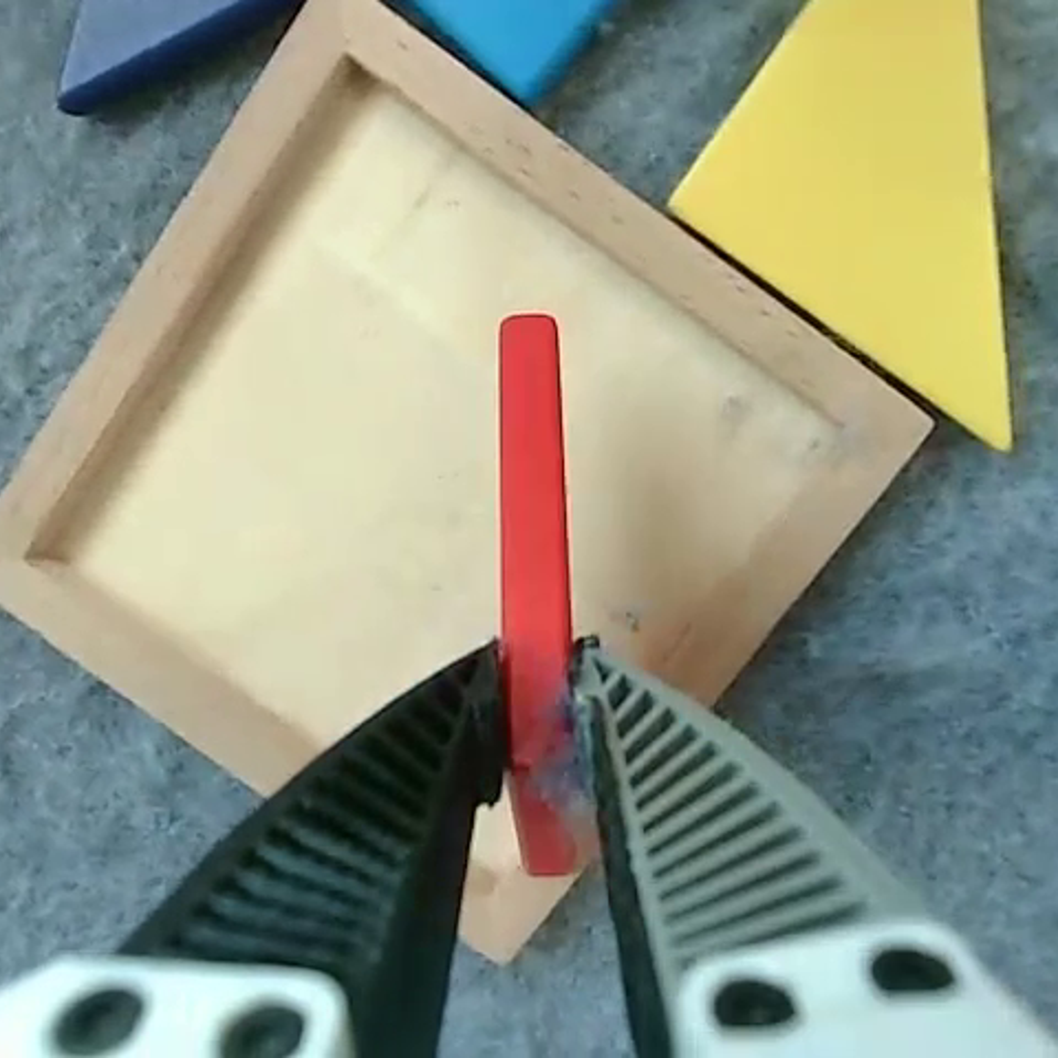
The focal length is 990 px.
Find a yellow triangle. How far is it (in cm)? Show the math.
Location: (882, 199)
Edges: (711, 240), (994, 218)
Span in the image = √((994 - 711)² + (240 - 218)²) = 284 px
Physical span ≈ 4.3 cm
Distance = focal length · physical span / span in the image = 990 · 4.3 / 284 = 15.0 cm
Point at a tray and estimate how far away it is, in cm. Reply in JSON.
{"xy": [170, 296], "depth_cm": 16.5}
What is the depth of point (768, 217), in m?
0.156
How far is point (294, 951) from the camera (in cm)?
8.1
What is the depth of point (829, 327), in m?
0.158
